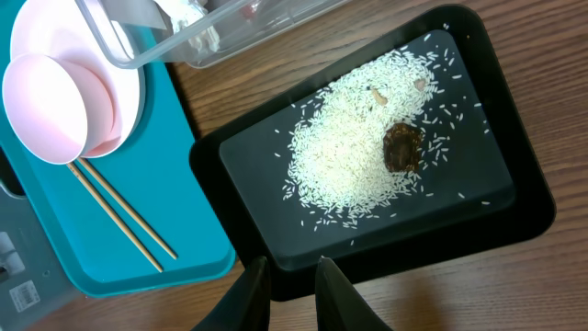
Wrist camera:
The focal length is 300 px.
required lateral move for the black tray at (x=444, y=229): Right
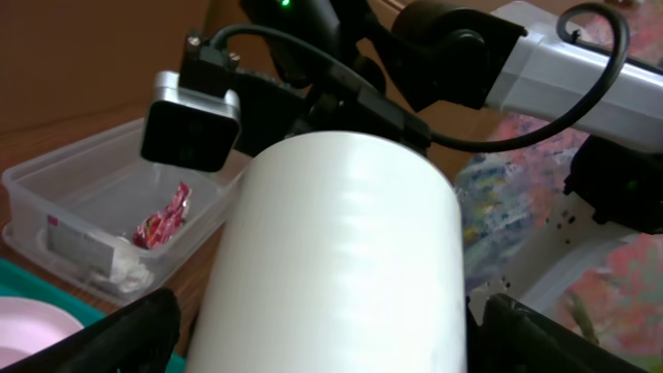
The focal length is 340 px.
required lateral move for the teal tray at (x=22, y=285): Left
